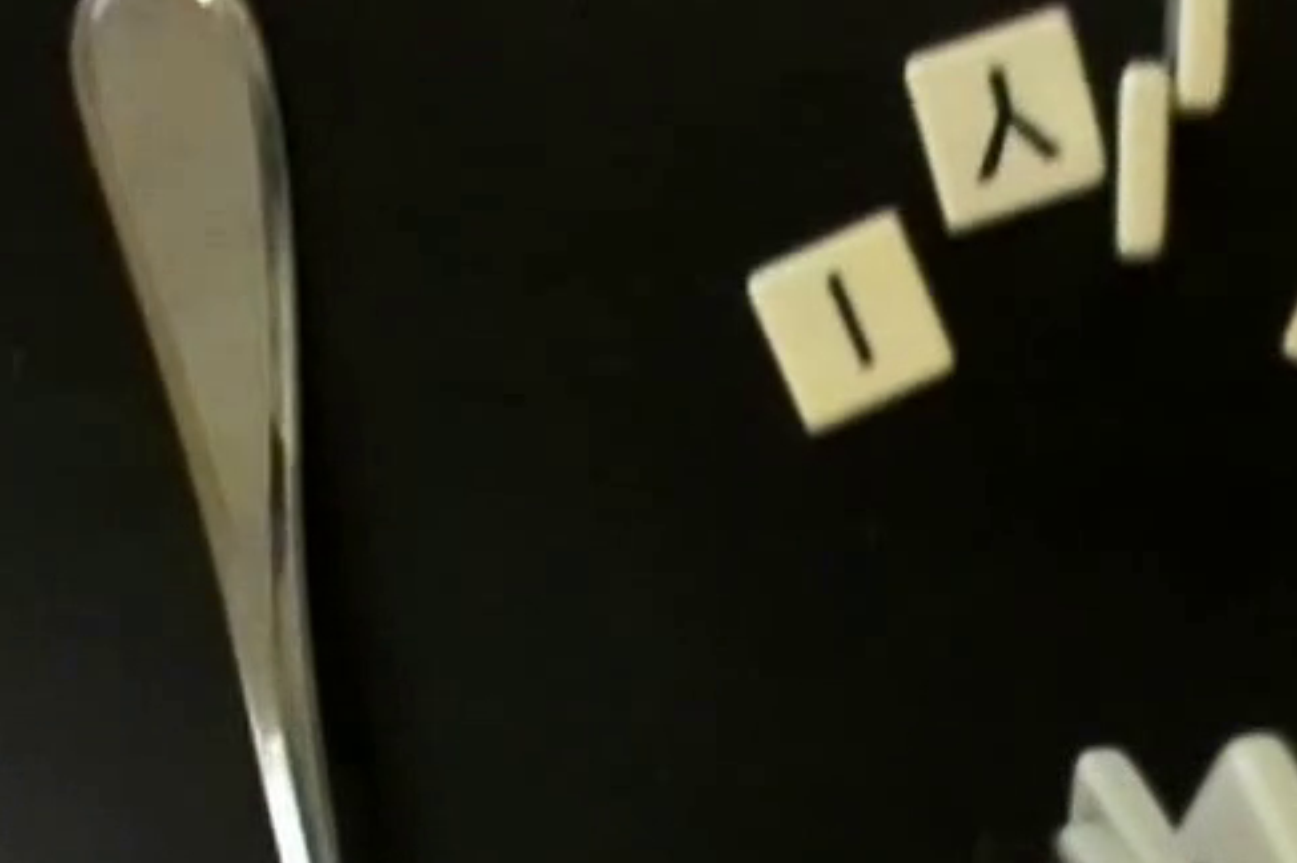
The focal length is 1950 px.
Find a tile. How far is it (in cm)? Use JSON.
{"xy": [997, 83], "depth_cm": 21.7}
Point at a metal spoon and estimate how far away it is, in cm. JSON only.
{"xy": [169, 65], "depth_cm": 22.7}
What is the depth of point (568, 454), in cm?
23.5
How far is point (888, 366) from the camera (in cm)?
22.8
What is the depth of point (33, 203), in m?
0.234
